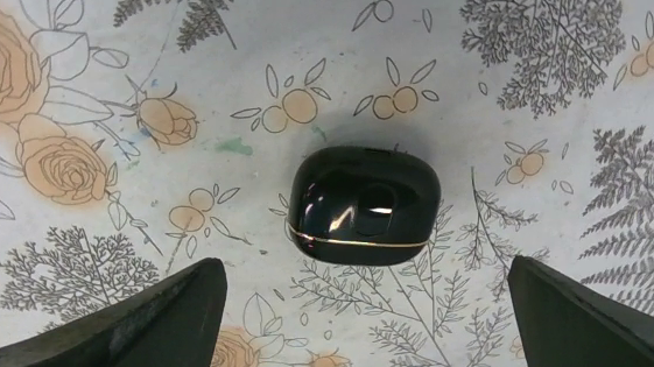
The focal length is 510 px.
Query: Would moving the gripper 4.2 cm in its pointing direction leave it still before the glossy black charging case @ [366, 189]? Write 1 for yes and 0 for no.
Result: 0
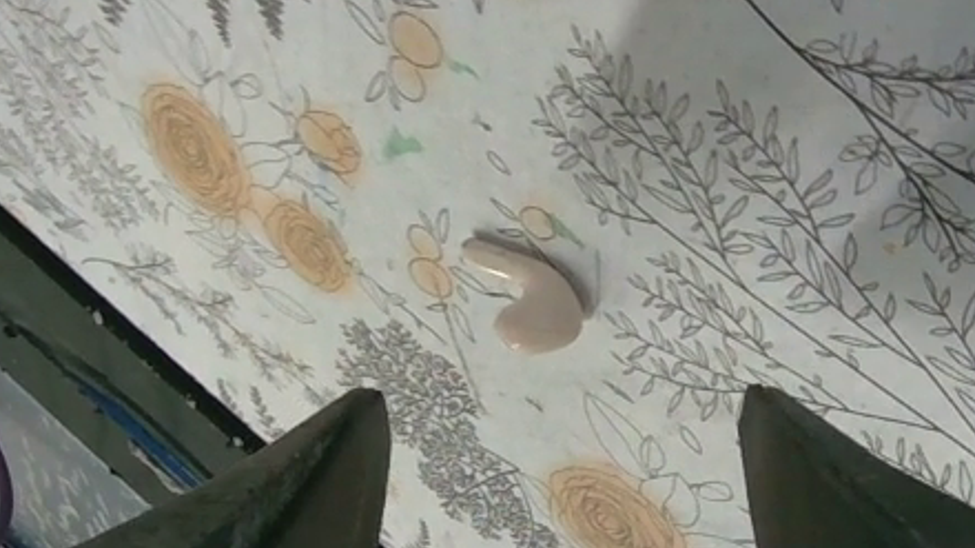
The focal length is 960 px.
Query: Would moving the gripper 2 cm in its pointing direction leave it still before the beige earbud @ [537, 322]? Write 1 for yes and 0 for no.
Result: 1
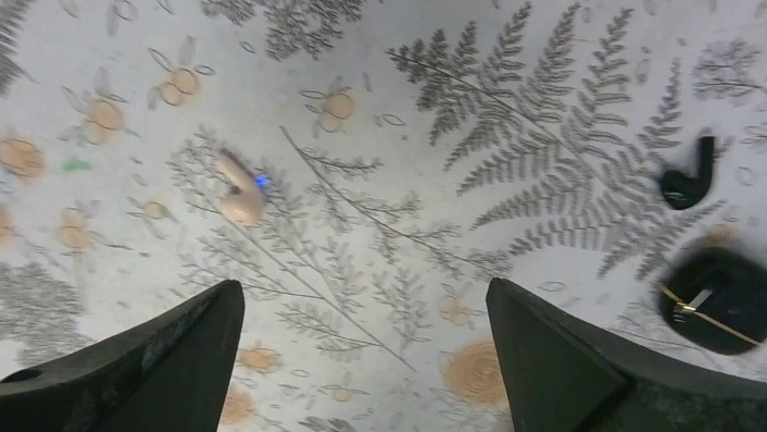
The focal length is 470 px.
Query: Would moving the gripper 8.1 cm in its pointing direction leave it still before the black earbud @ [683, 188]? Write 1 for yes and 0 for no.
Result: 0
